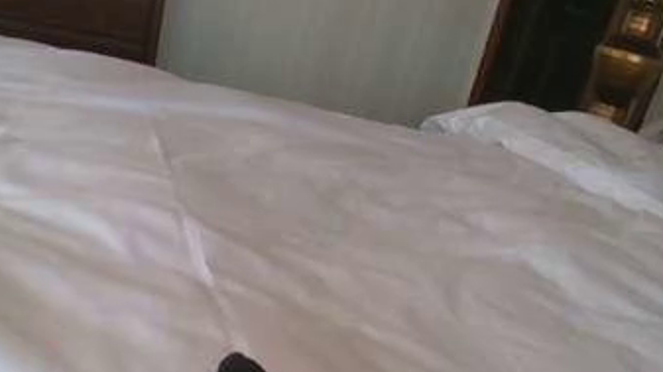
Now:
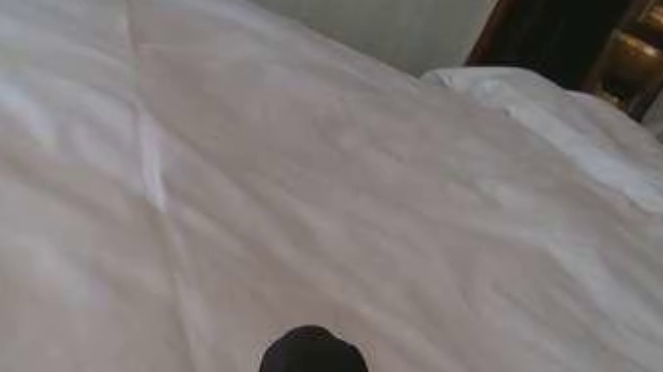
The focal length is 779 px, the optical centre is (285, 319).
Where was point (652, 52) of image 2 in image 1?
[636, 59]
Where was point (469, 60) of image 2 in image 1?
[471, 96]
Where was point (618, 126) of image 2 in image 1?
[606, 137]
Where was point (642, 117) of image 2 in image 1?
[641, 119]
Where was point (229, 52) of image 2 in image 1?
[242, 148]
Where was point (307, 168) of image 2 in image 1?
[317, 232]
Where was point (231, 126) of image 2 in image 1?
[252, 211]
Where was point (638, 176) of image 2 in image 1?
[623, 180]
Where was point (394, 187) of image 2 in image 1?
[390, 234]
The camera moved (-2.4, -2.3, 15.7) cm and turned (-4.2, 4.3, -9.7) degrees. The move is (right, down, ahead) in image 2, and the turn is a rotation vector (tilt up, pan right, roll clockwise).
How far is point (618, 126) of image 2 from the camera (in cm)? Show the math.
Same point in image 1: (606, 137)
Lens distortion: small
With the camera's turn undone = (606, 137) rotated by (4.2, -4.3, 9.7) degrees = (575, 134)
Shift in x = 575 - 618 = -43 px
Pixels from centre = 575 - 285 = 290 px
Depth = (focal length × move right - pixels from centre × move ahead) / shift = (779 × (-2.4) - 290 × 15.7) / (-43) = (-1869.6 - 4553) / (-43) = -6422.6 / (-43) = 149.4 cm
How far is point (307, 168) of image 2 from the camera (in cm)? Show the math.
Same point in image 1: (317, 232)
Lens distortion: small
With the camera's turn undone = (317, 232) rotated by (4.2, -4.3, 9.7) degrees = (278, 176)
Shift in x = 278 - 307 = -29 px
Pixels from centre = 278 - 285 = -7 px
Depth = (focal length × move right - pixels from centre × move ahead) / shift = (779 × (-2.4) - (-7) × 15.7) / (-29) = (-1869.6 - (-109.9)) / (-29) = -1759.7 / (-29) = 60.7 cm
